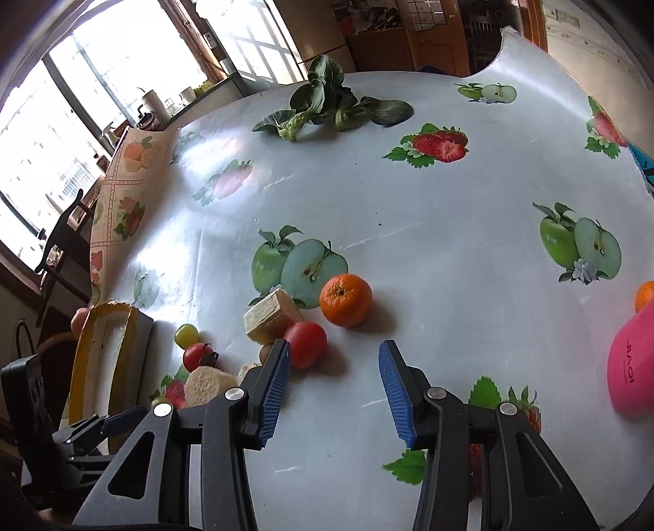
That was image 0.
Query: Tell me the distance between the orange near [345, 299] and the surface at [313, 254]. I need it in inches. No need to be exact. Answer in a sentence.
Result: As the crow flies, the orange near [345, 299] to the surface at [313, 254] is 3 in.
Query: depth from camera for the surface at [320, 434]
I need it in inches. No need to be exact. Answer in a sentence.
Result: Seen from the camera, the surface at [320, 434] lies at a depth of 6 in.
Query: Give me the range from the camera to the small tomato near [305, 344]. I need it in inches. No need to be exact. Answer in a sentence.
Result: The estimated depth of the small tomato near [305, 344] from the camera is 6 in.
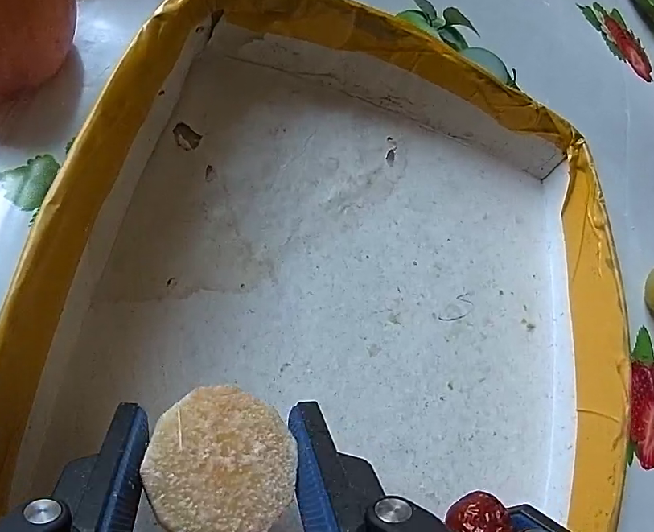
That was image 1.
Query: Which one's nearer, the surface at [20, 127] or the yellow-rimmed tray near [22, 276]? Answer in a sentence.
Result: In the depth comparison of the surface at [20, 127] and the yellow-rimmed tray near [22, 276], the closer one is the yellow-rimmed tray near [22, 276].
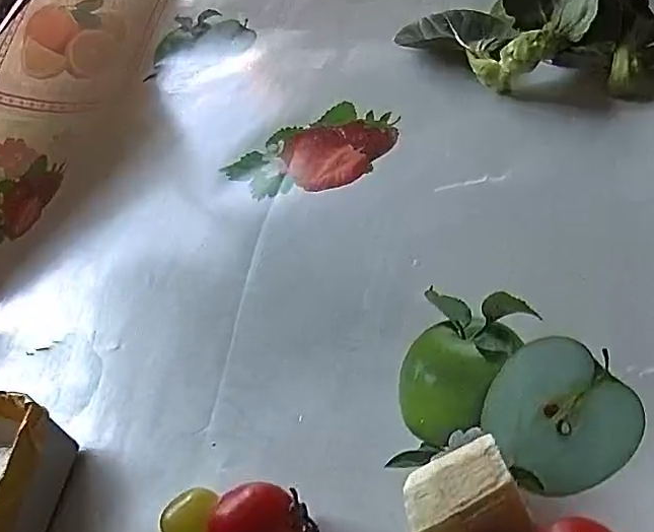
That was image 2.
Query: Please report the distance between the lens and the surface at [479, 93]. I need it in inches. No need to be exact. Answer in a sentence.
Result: From the lens, the surface at [479, 93] is about 13 in away.
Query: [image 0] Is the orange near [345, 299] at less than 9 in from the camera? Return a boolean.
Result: True
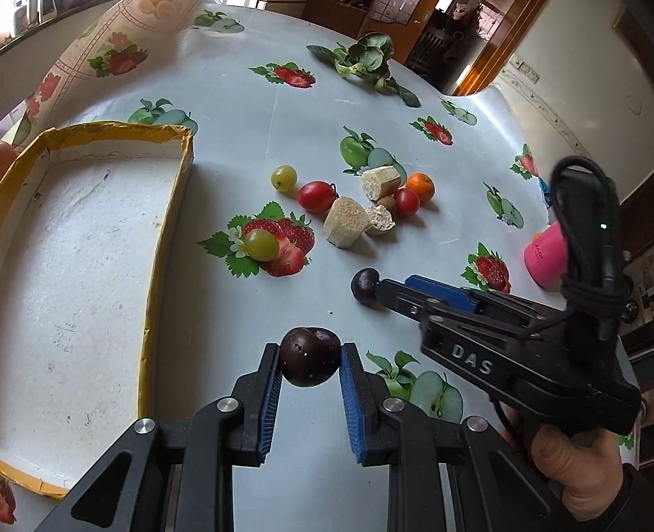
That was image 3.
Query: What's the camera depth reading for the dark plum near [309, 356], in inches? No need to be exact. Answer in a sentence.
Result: The dark plum near [309, 356] has a depth from the camera of 4 in.
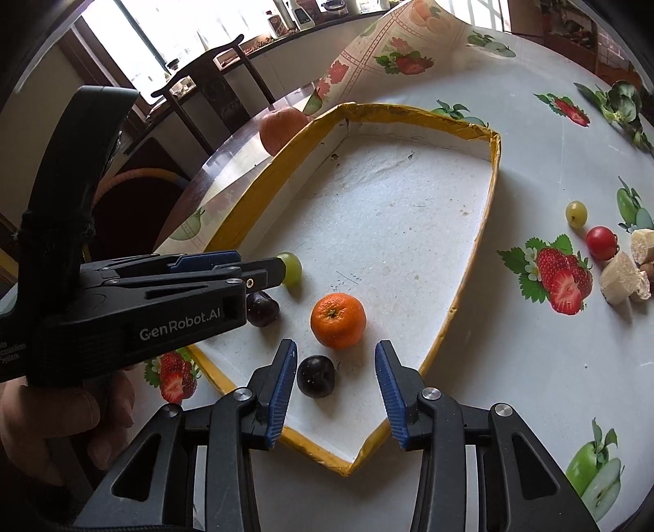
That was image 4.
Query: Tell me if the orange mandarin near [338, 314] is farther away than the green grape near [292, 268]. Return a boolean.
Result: False
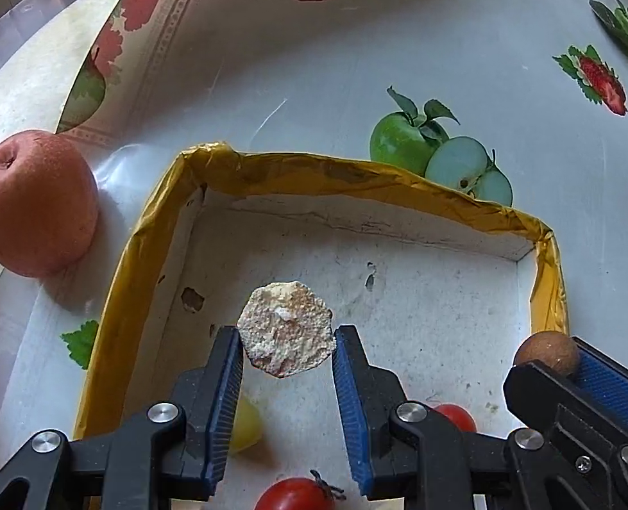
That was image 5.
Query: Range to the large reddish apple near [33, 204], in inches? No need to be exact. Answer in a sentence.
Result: The depth at the large reddish apple near [33, 204] is 6 in.
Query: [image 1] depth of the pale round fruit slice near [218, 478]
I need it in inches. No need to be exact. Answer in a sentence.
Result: In camera coordinates, the pale round fruit slice near [218, 478] has a depth of 4 in.
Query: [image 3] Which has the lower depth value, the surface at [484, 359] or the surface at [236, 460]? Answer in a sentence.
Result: Looking at the surface at [484, 359] and the surface at [236, 460], what sits nearer the lens is the surface at [236, 460].
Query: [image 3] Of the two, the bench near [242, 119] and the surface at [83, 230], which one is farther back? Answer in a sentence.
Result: Comparing the surface at [83, 230] and the bench near [242, 119], the more distant object is the bench near [242, 119].
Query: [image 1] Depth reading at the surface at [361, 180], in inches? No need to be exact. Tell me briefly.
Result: The depth of the surface at [361, 180] is 8 in.
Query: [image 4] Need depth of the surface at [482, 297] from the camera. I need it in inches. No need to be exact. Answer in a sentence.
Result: Looking through the camera, the surface at [482, 297] is about 6 in away.
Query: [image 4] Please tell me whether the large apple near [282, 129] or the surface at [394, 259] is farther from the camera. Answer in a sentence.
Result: Of the large apple near [282, 129] and the surface at [394, 259], the one with the larger depth is the large apple near [282, 129].
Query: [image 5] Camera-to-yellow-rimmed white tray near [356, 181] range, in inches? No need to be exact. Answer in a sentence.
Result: Relative to the camera, the yellow-rimmed white tray near [356, 181] sits at a depth of 7 in.
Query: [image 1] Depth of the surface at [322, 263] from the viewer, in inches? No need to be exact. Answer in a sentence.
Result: The z-distance from the camera to the surface at [322, 263] is 7 in.
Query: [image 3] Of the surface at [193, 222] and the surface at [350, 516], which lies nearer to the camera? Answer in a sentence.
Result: The nearer to the camera, of the surface at [193, 222] and the surface at [350, 516], is the surface at [350, 516].
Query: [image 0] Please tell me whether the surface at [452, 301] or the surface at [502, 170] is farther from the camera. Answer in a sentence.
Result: Between the surface at [452, 301] and the surface at [502, 170], the more distant from the lens is the surface at [502, 170].
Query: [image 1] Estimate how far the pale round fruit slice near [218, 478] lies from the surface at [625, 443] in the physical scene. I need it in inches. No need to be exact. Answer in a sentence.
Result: The direct distance between the surface at [625, 443] and the pale round fruit slice near [218, 478] works out to 6 in.
